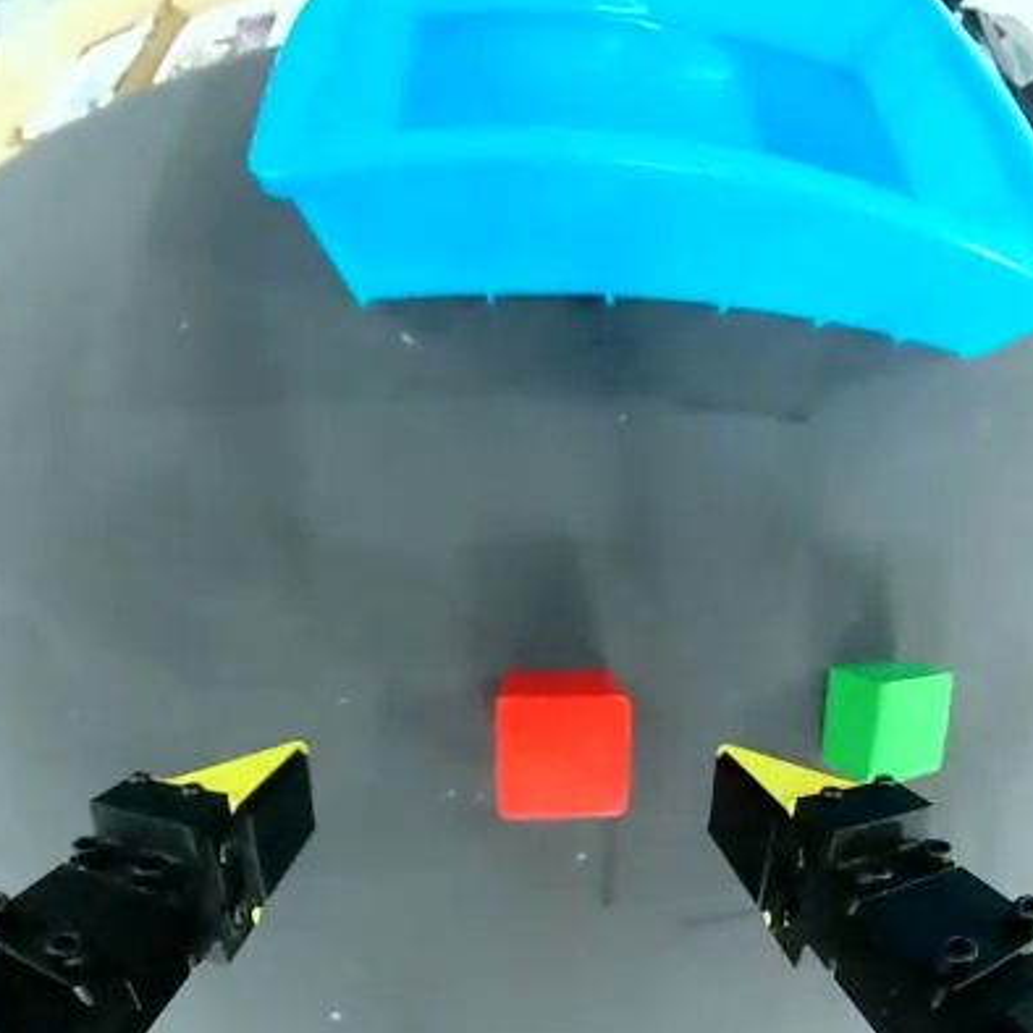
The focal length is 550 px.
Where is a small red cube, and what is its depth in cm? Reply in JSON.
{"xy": [559, 722], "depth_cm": 11.7}
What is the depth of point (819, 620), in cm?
14.7
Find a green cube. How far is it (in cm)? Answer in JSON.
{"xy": [887, 709], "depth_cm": 11.8}
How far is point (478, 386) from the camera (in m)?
0.147
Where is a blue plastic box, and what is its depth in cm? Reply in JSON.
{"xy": [711, 106], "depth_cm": 14.8}
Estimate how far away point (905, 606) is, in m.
0.147
